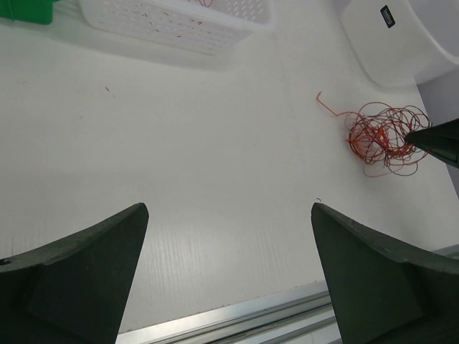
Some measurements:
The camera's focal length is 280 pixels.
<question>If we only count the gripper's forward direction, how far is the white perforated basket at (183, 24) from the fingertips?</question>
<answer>11.0 inches</answer>
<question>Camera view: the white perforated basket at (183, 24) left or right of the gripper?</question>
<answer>left</answer>
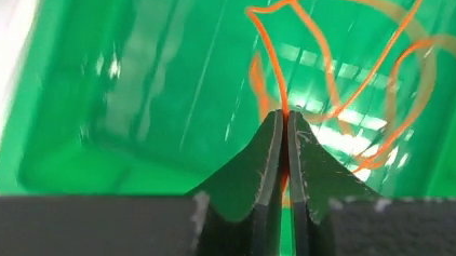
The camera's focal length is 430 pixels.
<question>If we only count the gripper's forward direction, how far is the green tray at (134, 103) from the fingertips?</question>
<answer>2.5 inches</answer>
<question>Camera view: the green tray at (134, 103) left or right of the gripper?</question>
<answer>left</answer>
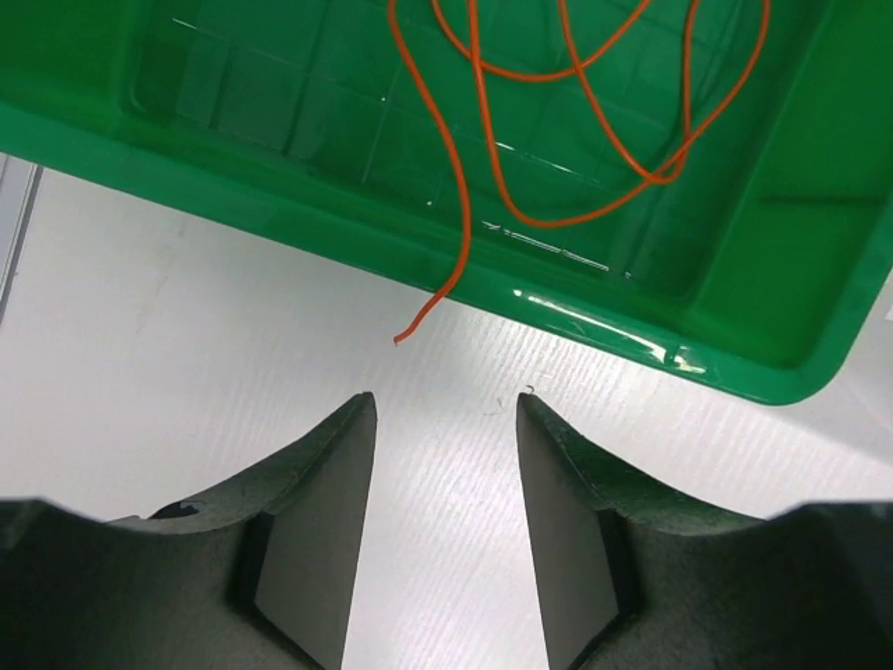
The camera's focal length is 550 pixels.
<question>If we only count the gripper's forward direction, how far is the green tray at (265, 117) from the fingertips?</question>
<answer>3.7 inches</answer>
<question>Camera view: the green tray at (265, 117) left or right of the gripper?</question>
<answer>left</answer>
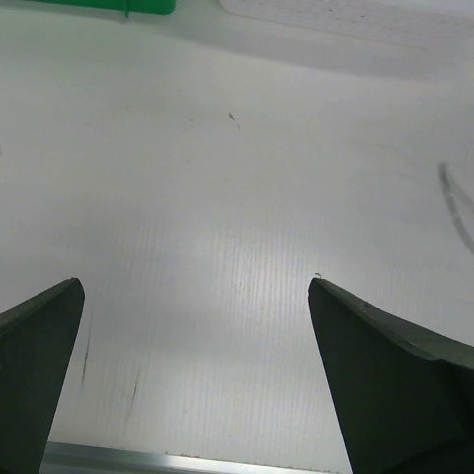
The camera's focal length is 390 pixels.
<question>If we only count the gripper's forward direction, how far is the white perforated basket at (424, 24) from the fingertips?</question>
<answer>10.7 inches</answer>
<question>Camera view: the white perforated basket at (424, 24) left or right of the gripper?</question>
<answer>right</answer>
